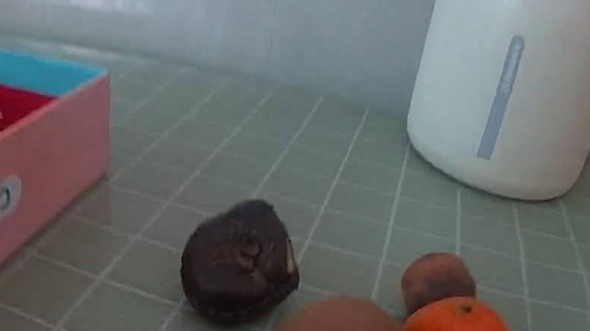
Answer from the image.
Q: If the small orange fruit located at (459, 325) tows the dark fruit located at (238, 267) behind it, which way is the pair heading in the image, right or left?
A: right
Q: If the small orange fruit located at (459, 325) and the dark fruit located at (238, 267) are sorted by x with reverse=True, which ends up last, the small orange fruit located at (459, 325) or the dark fruit located at (238, 267)?
A: the dark fruit
